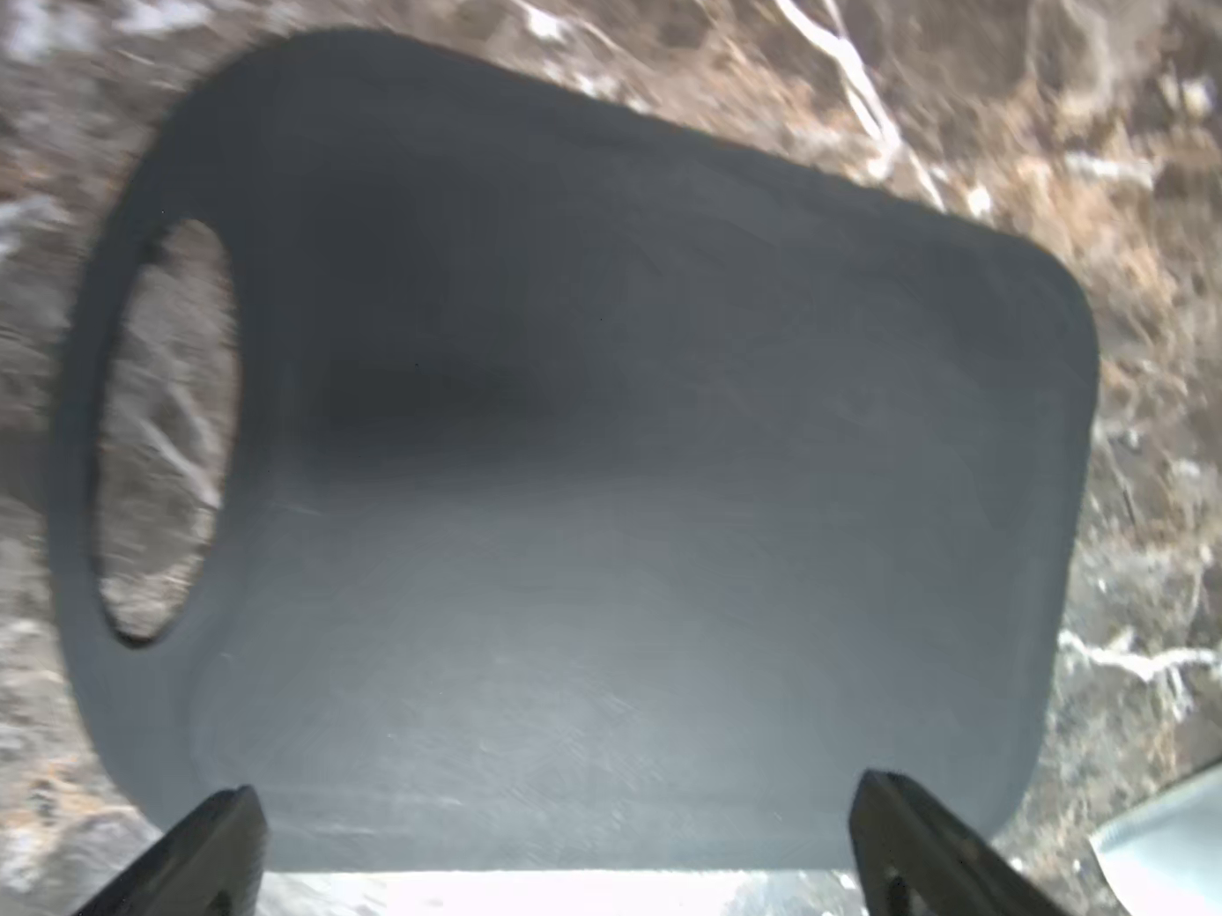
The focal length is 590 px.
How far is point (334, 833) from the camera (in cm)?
16.3
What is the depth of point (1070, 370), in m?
0.212
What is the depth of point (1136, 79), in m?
0.214
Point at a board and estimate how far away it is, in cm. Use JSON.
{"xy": [624, 469], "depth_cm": 17.6}
